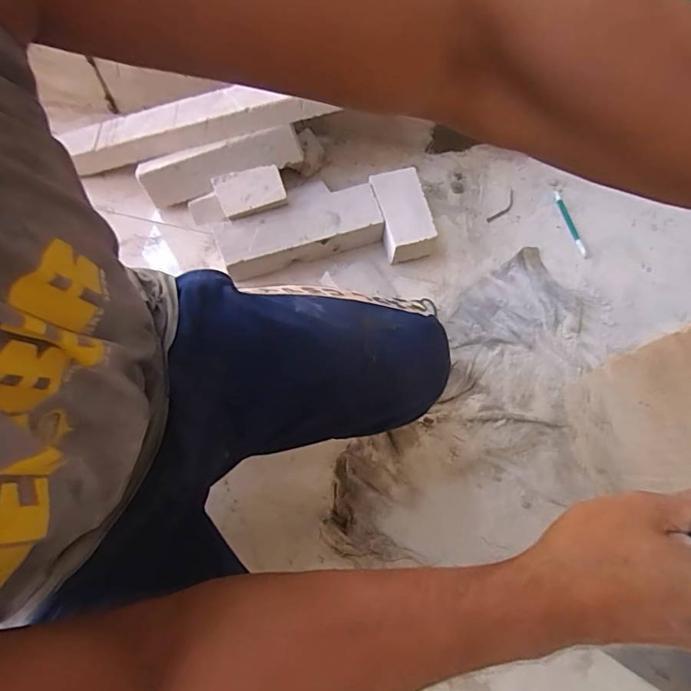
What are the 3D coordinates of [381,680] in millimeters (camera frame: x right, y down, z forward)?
(20, 180, 262)

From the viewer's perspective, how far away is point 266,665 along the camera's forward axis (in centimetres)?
27.5

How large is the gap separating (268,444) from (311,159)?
0.642 meters

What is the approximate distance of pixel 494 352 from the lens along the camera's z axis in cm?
87.5

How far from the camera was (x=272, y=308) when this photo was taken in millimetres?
579

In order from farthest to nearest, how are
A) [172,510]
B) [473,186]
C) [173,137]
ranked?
[473,186] > [173,137] > [172,510]

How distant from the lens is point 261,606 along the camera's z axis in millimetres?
298

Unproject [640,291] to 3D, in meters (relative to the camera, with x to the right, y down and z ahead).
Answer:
(0.561, -0.103, 0.929)

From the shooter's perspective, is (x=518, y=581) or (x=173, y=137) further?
(x=173, y=137)

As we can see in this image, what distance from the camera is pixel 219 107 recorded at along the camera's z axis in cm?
84.8

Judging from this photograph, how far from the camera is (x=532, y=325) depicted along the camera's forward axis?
891 millimetres

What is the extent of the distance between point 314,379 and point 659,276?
74.6cm

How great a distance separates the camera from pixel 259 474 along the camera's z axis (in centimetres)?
80.8

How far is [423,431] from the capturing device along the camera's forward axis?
0.821 m

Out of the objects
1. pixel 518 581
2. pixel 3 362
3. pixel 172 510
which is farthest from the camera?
pixel 172 510

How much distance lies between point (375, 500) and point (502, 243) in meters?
0.542

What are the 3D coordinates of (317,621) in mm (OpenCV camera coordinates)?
(-16, 160, 283)

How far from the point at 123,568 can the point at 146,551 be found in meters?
0.026

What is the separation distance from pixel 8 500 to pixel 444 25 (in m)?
0.302

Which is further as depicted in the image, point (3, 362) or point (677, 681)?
point (677, 681)

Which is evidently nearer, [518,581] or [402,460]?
[518,581]

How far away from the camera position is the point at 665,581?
0.245 m

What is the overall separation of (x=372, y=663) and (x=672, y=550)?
0.553ft
